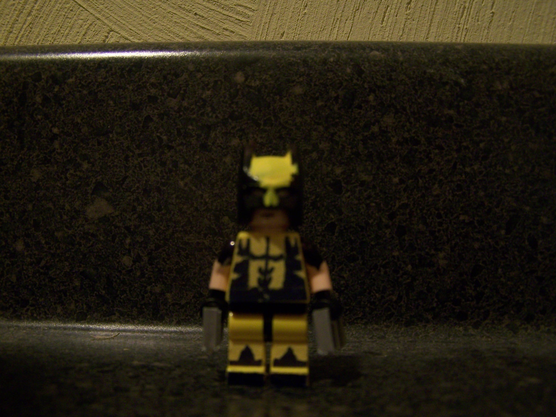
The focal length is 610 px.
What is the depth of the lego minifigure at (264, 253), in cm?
12.0
